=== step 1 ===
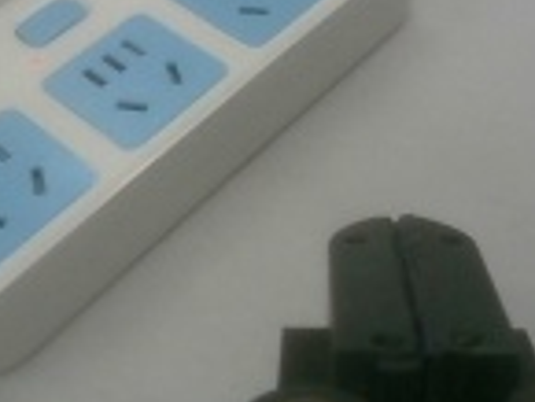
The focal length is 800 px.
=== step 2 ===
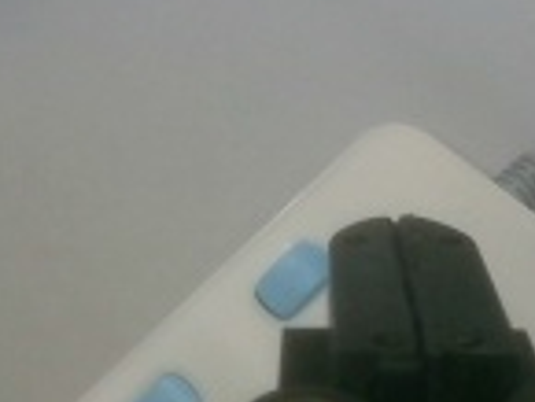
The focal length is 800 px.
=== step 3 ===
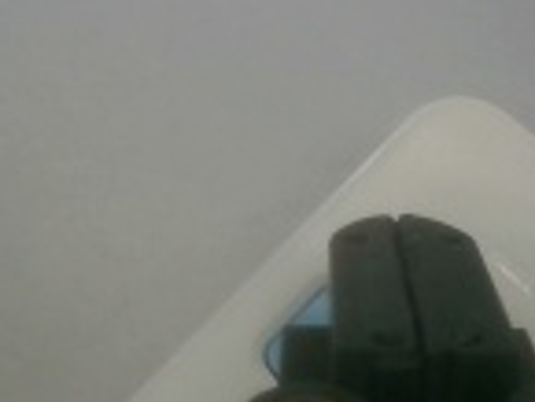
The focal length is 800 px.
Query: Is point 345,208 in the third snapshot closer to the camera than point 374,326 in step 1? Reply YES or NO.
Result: NO.
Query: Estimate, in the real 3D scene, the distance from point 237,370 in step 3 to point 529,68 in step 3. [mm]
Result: 95
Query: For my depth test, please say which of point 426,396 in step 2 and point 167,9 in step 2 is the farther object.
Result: point 167,9 in step 2
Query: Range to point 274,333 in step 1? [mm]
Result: 191
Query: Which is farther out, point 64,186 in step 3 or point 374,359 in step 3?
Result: point 64,186 in step 3
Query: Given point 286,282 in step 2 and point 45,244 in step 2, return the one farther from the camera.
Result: point 45,244 in step 2
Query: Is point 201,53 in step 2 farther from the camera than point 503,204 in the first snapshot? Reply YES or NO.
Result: YES.
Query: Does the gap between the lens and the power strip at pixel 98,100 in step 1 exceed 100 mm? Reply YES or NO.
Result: YES.
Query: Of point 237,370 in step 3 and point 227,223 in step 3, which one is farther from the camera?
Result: point 227,223 in step 3
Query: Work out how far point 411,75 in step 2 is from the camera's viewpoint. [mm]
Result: 245
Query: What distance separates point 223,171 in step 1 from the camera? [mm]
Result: 210
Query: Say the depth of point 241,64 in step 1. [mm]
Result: 201
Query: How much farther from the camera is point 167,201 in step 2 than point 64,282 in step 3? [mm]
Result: 65
